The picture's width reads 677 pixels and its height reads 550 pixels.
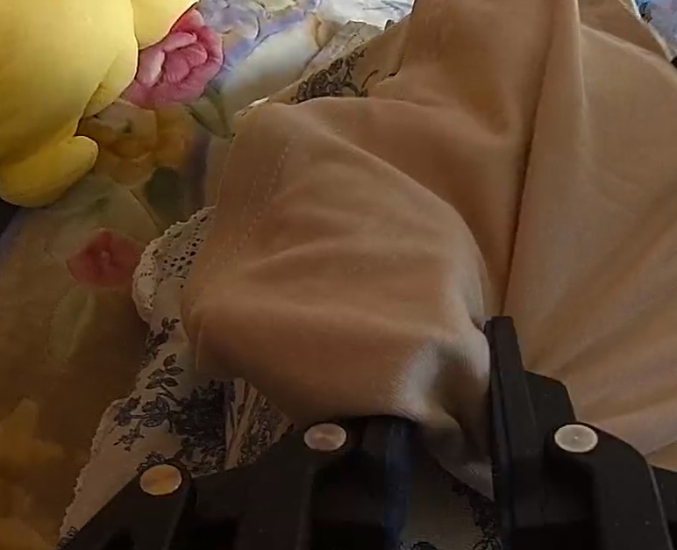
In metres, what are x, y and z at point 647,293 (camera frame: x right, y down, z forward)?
(0.081, 0.007, 0.127)

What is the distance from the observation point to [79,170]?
388mm

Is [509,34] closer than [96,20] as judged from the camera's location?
Yes

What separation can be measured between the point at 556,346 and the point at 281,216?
0.072m

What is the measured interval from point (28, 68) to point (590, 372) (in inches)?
15.03

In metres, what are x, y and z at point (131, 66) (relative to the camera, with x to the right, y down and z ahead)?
(-0.185, -0.168, 0.417)

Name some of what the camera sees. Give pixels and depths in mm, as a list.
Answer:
- bunched cream garment (469,176): 137 mm

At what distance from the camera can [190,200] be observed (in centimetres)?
42.6

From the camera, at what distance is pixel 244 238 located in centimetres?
13.0

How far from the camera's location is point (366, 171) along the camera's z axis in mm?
131

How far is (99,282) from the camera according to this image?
37.1 cm

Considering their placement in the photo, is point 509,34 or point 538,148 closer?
point 538,148

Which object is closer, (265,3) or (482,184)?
(482,184)

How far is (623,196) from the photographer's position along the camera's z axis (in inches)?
5.34

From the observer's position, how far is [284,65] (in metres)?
0.514

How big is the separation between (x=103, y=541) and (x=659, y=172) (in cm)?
16.6

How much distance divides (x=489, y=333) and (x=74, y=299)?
1.100 ft

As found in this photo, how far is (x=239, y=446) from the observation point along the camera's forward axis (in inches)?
6.06
